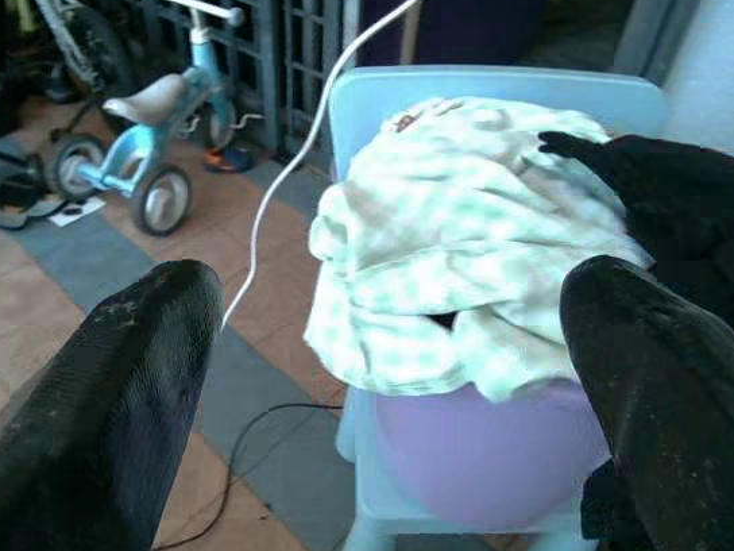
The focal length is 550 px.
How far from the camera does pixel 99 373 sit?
0.203ft

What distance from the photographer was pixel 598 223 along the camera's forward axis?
1.232ft

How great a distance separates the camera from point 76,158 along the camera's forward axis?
129.1 centimetres

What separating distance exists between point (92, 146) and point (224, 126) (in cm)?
34.0

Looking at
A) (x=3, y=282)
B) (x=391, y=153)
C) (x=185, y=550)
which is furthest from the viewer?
(x=3, y=282)

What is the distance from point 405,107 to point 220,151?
3.362ft

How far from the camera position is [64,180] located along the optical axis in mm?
1280

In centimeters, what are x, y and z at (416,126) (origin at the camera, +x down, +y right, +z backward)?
(-14.8, 4.9, -53.7)

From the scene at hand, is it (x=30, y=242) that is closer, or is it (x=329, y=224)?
(x=329, y=224)

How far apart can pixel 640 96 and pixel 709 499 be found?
1.987 feet

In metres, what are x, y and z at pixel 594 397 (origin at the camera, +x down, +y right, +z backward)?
(0.020, 0.038, -0.091)

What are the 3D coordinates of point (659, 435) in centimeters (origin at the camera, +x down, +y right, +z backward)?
(2.1, 3.8, -7.2)

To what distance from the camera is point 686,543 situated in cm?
6.8

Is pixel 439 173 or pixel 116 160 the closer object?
pixel 439 173

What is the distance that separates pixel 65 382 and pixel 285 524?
34.77 inches

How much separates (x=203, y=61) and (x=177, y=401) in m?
1.448

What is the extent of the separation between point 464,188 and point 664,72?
26.62 inches

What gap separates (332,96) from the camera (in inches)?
21.98

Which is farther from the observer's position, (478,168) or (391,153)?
(391,153)

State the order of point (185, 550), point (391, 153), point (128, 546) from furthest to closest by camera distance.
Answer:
point (185, 550), point (391, 153), point (128, 546)

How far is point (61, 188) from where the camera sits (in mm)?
1283

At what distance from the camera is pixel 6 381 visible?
38.87 inches

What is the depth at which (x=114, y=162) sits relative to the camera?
129.1 centimetres
